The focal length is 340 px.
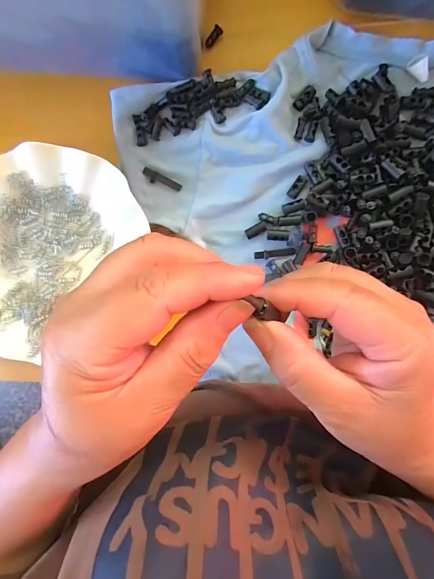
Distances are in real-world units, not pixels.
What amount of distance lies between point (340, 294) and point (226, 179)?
0.176 metres

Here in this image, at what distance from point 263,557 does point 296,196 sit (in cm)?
24.0

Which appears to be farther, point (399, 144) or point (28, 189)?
point (28, 189)

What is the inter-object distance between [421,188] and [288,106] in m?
0.122

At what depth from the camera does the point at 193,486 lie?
0.182 m

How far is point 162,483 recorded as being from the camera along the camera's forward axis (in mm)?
188

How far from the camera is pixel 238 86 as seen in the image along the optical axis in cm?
27.6

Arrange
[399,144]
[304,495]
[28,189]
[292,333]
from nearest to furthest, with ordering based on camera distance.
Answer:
1. [292,333]
2. [304,495]
3. [399,144]
4. [28,189]

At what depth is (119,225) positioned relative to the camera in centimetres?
28.9

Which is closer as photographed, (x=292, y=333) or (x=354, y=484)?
(x=292, y=333)

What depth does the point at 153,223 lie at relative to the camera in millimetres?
282

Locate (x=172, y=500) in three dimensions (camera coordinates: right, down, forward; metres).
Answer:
(-0.023, 0.111, 0.176)

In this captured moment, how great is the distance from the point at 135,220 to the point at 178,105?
102 millimetres

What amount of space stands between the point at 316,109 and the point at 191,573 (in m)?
0.310

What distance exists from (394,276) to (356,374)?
0.468ft

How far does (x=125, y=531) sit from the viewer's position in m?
0.168

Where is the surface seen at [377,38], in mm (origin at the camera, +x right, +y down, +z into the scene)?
(124, -195, 260)

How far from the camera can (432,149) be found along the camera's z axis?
0.259m

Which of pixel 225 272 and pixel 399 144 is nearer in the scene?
pixel 225 272

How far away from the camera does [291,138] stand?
0.275m

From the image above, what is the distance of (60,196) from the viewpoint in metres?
0.291

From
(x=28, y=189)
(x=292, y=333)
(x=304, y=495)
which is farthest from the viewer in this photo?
(x=28, y=189)

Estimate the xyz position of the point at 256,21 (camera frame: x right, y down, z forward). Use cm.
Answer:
(3.5, -23.7, 29.7)
